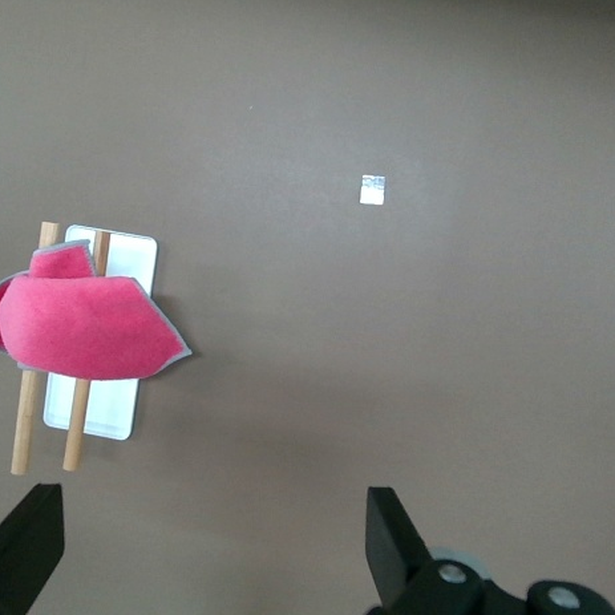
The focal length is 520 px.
Along the tool's pointing axis, how far past the tip is the white tray located at (132, 257)? Use a full sentence.
Answer: The forward offset of the white tray located at (132, 257) from the gripper's fingertips along the tool axis is 42.5 centimeters.
Which side would I find the white tray located at (132, 257) on relative to my fingers, left or right? Use a full sentence.
Answer: To center on the white tray located at (132, 257), the arm must translate left.
In the gripper's own frame, where vertically is the white tray located at (132, 257) compared with the gripper's line of pointing? Use a full sentence.
Answer: The TCP, moving up or down in the tool frame to center on the white tray located at (132, 257), needs to go 7.6 centimeters up.
